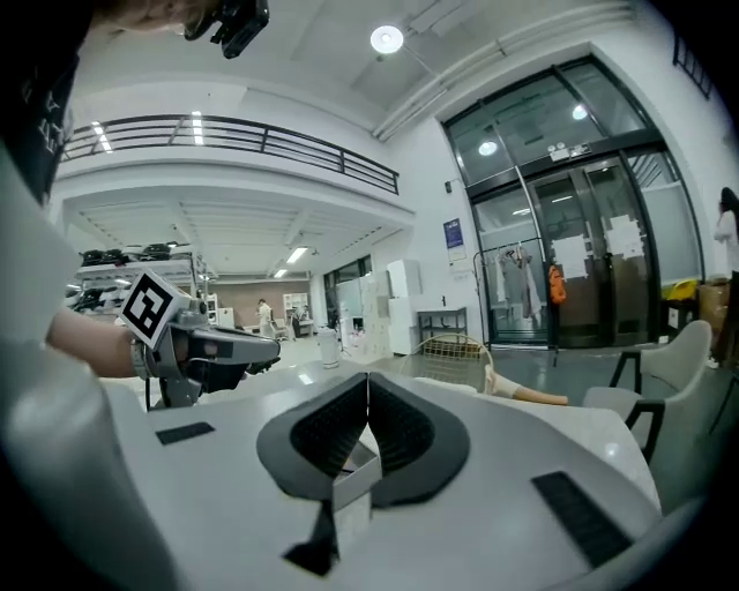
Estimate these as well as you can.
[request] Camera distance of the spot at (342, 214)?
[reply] 245.4 centimetres.
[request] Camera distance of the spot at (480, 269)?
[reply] 244.1 centimetres.
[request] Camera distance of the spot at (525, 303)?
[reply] 164.5 centimetres.
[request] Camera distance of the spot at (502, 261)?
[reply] 195.7 centimetres.
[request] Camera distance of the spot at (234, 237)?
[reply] 288.3 centimetres.
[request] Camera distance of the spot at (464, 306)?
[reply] 247.6 centimetres.
